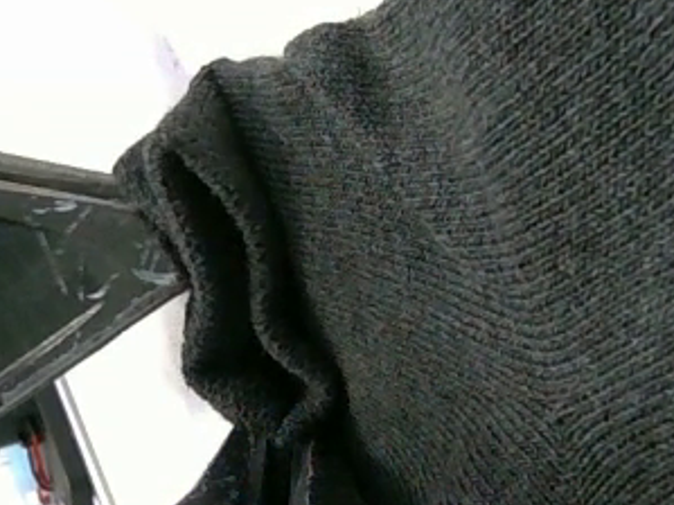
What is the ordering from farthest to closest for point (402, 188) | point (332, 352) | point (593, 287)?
1. point (332, 352)
2. point (402, 188)
3. point (593, 287)

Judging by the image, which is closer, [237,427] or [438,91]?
[438,91]

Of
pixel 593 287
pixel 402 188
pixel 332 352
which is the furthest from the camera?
pixel 332 352

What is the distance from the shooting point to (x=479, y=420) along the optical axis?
0.311 ft

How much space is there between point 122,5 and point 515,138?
0.481ft

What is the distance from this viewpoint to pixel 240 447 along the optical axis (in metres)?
0.123

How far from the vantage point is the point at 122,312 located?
13.1cm

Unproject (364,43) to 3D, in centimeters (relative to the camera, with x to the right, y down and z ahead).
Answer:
(0.3, -2.4, 10.6)

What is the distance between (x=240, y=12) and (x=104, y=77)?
94 mm

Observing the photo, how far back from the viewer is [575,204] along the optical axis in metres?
0.077

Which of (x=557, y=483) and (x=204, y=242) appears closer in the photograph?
(x=557, y=483)

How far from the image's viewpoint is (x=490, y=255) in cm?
8.8

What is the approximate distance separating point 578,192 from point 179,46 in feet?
0.389

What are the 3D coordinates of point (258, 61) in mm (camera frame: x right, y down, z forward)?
(-11, -26, 125)

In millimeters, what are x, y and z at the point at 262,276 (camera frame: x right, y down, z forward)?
(-11, 4, 127)

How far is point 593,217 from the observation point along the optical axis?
0.247 ft

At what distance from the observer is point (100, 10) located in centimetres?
22.1

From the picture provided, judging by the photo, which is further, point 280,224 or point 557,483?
point 280,224

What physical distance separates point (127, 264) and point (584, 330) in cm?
7.4

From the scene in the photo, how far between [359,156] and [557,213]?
35mm

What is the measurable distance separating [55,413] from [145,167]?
34.3 cm

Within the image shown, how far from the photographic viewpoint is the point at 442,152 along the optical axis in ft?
0.307

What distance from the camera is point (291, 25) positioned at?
5.18 inches
